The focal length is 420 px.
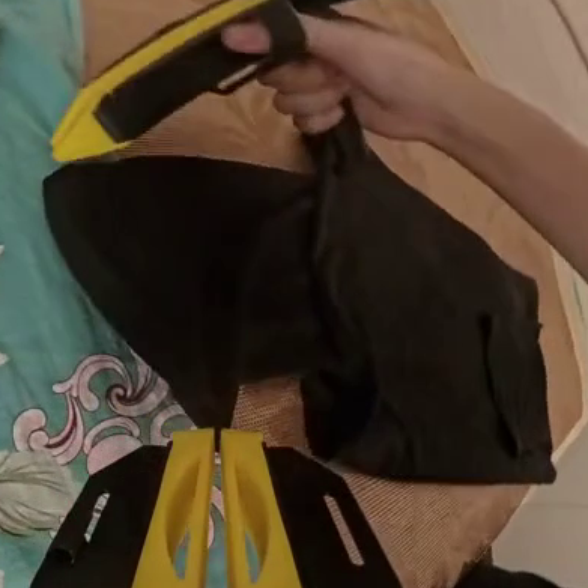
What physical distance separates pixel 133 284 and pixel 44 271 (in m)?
0.063

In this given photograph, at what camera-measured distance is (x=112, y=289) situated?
0.927 ft

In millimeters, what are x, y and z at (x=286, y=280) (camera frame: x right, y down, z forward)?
(-7, -13, 399)

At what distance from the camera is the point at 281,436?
342 mm

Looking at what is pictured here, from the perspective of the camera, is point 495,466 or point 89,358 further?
point 495,466

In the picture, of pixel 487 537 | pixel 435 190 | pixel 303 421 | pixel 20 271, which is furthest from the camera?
pixel 435 190

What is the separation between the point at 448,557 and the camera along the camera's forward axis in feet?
1.418

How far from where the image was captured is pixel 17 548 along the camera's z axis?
184mm

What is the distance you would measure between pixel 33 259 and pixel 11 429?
4.57 inches

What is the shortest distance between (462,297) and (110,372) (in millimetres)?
519

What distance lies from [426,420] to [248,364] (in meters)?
0.247

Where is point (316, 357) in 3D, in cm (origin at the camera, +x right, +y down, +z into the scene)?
(2.1, 5.6, 38.7)

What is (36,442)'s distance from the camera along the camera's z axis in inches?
8.56

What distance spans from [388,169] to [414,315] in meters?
0.217

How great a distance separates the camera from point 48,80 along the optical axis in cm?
31.9

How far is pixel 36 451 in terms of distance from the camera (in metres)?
0.215

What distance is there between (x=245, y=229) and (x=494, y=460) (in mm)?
471

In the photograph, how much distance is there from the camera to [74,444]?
0.754 feet

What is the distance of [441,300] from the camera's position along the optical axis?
580 millimetres

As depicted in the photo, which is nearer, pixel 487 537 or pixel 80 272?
pixel 80 272

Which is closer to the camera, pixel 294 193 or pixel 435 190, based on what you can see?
pixel 294 193

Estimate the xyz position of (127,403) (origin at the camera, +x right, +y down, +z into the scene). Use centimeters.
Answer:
(-11.2, 6.9, 26.4)

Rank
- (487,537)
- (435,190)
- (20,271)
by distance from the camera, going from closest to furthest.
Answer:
(20,271) < (487,537) < (435,190)
